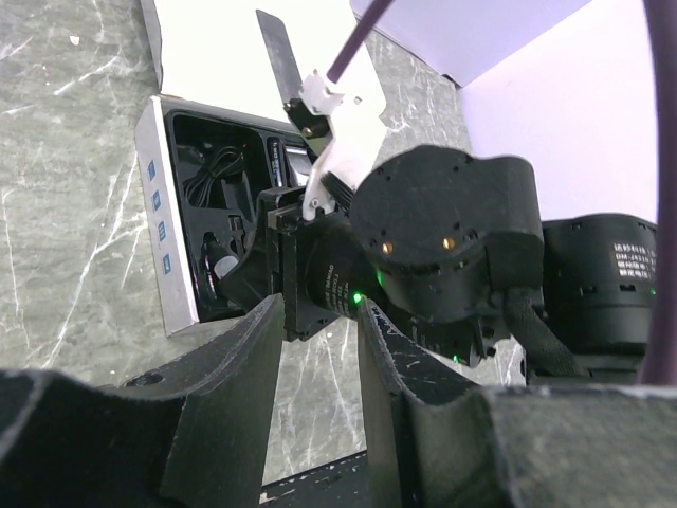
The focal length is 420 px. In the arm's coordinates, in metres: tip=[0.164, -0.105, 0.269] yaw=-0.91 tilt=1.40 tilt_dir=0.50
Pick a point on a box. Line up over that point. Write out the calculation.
Box: at (231, 58)
Going straight down, the gripper lands at: (109, 385)
Error right in the picture ≈ 0.023 m
Error up in the picture ≈ 0.334 m
Picture right, in the arm's axes = (cos(yaw), sin(yaw)) = (cos(-0.91), sin(-0.91)) = (0.614, -0.790)
Picture up, in the arm's axes = (-sin(yaw), cos(yaw)) = (0.790, 0.614)
Move = error right * picture right + error up * picture up = 0.023 * (0.614, -0.790) + 0.334 * (0.790, 0.614) = (0.278, 0.187) m
New position = tip + move = (0.164, -0.105) + (0.278, 0.187) = (0.442, 0.082) m
Length of the move = sqrt(0.278^2 + 0.187^2) = 0.335 m
Lined up before moving (within 0.02 m)? 0.335 >= 0.02, so no
